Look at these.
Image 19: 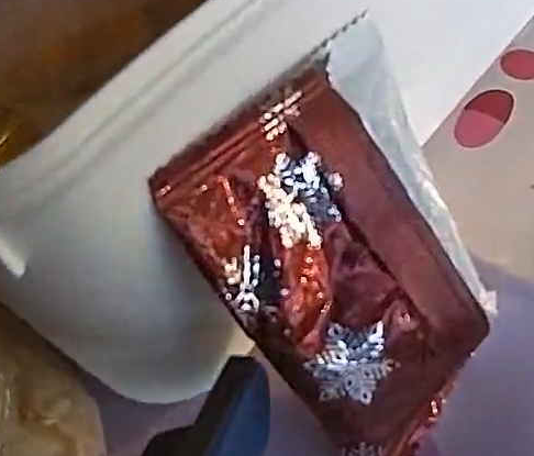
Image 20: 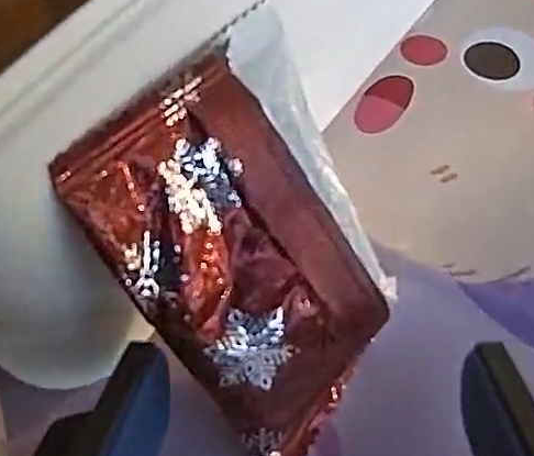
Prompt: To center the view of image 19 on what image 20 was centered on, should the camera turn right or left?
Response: right

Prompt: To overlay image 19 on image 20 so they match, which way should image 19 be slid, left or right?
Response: left

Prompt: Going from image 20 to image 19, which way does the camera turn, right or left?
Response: left

